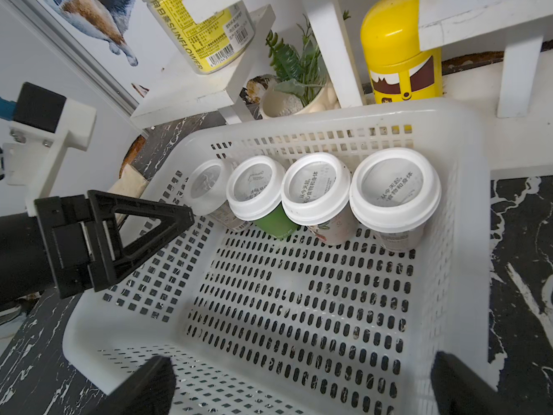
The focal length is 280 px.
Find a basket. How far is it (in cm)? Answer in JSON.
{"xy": [302, 331], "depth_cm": 27.5}
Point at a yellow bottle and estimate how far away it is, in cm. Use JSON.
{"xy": [404, 69], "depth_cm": 27.0}
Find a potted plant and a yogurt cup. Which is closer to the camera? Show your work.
Potted plant: pixel (302, 93), depth ≈ 33.0 cm
Yogurt cup: pixel (396, 186), depth ≈ 23.6 cm
Compare the depths: 23.6 < 33.0
Closer: yogurt cup
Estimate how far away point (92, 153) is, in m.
0.68
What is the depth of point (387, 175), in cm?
24.4
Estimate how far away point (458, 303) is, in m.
0.15
